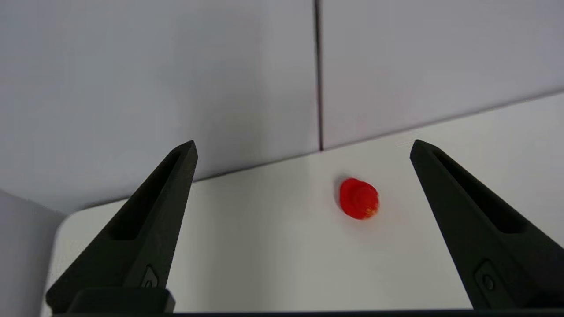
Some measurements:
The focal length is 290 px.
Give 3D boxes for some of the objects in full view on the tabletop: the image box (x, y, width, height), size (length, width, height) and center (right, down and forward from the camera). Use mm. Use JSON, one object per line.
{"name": "small red object", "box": [340, 178, 39, 42], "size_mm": [50, 43, 25], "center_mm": [92, 49, 343]}

